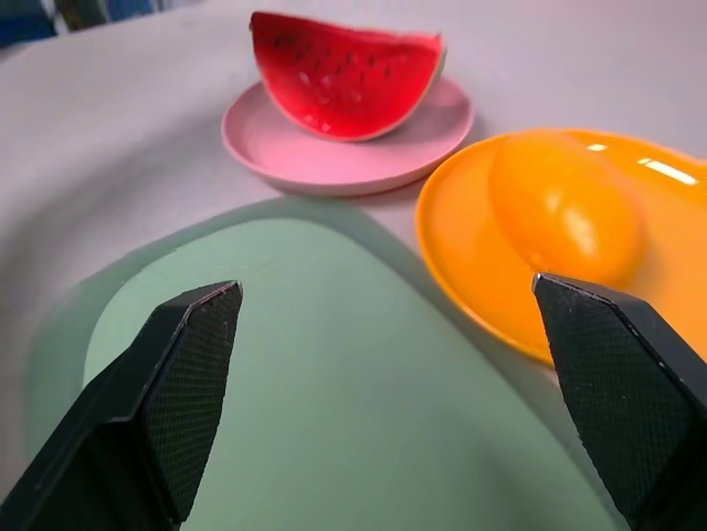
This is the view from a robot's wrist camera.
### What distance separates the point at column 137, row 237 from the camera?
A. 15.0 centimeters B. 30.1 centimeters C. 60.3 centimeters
B

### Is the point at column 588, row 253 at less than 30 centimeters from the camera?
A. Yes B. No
A

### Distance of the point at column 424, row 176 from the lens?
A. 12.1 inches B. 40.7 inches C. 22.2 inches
A

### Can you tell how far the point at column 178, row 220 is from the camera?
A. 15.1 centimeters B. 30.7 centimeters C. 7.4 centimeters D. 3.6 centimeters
B

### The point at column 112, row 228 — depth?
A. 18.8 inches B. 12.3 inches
B

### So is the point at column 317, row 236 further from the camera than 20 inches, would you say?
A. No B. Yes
A

